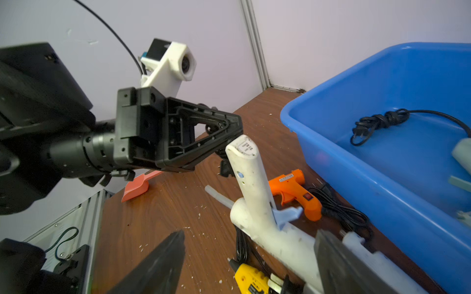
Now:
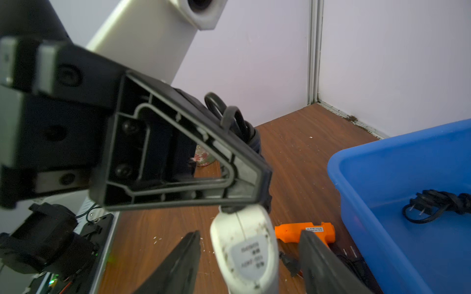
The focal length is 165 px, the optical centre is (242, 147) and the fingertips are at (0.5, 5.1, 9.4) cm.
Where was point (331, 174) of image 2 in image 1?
[288, 123]
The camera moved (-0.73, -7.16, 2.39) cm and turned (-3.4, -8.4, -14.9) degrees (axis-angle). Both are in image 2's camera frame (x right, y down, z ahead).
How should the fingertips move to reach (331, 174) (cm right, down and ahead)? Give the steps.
Match in image 1: (288, 123)
Lens distortion: small, but non-square pixels can throw off triangulation
Estimated depth ~ 24.9 cm
Right of the camera ~ 13.4 cm
Down from the camera ~ 3.7 cm
From the fingertips = (right, down, depth) - fingertips = (13.4, 3.7, 24.9) - (0.5, 5.1, 9.4) = (12.9, -1.4, 15.5) cm
Would the fingertips close on that exact spot? no
